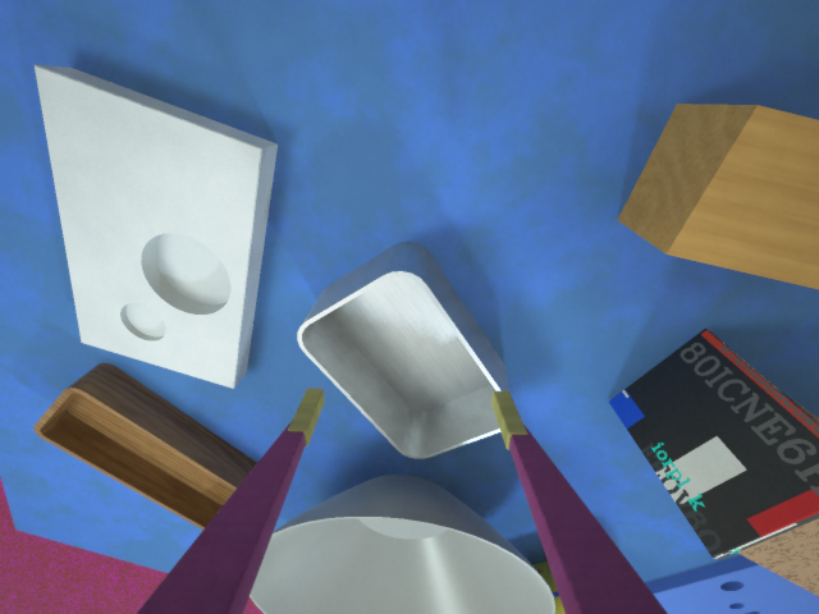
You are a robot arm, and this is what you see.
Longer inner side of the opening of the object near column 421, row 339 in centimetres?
10.3
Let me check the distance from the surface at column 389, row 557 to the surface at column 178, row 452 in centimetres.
19.3
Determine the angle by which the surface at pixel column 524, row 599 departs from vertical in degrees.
39
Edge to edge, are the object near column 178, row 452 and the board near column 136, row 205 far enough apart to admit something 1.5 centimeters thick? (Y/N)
Y.
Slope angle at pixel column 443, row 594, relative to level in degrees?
47
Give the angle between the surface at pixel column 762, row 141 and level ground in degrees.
0
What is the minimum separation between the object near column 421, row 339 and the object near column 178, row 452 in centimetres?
13.5
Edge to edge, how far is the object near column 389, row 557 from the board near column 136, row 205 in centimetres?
8.5
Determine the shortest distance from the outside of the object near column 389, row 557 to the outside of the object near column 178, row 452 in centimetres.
3.1
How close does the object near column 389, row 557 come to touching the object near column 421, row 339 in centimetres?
2.5
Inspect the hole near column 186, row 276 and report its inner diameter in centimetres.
4.6
